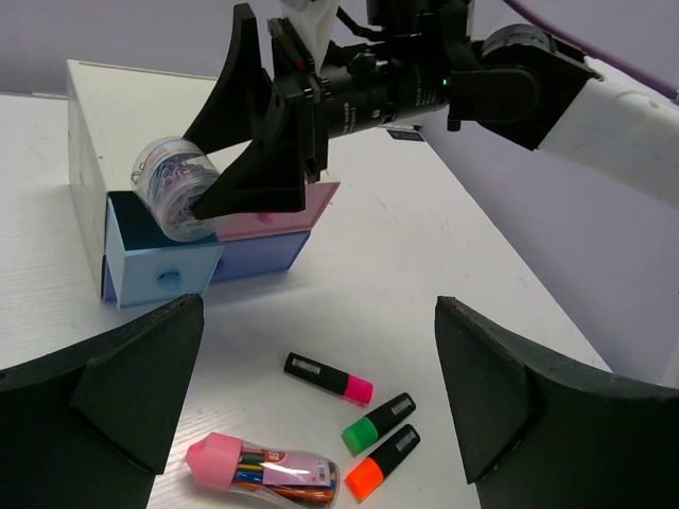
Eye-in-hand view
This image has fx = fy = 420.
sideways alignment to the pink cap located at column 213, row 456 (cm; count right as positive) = -9.3
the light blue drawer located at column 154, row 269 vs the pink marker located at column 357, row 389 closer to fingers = light blue drawer
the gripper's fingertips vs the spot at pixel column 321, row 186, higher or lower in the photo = lower
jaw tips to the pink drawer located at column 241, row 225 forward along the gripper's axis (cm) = 21.3
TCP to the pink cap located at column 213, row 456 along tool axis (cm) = 0.8
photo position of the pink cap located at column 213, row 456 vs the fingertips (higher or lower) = lower
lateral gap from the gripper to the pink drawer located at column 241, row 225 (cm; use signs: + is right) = -8.8
